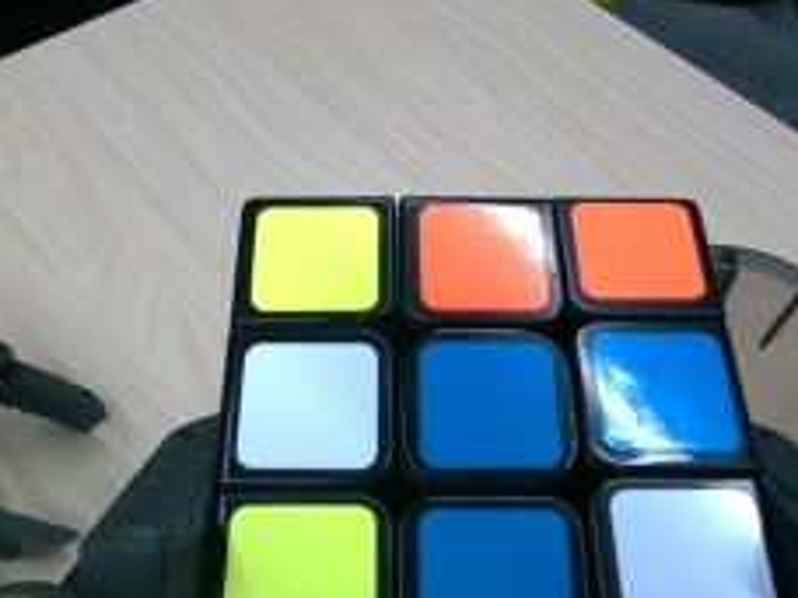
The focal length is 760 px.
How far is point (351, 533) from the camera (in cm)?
7.6
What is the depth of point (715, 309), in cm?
8.8
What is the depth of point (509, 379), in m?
0.084
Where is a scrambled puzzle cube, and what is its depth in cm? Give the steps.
Location: (498, 442)
Endpoints: (225, 449), (754, 449)
Apparent size = 754 - 225 = 529 px
Real size ≈ 5.6 cm
Depth = focal length × real size / apparent size = 760 × 5.6 / 529 = 8.0 cm
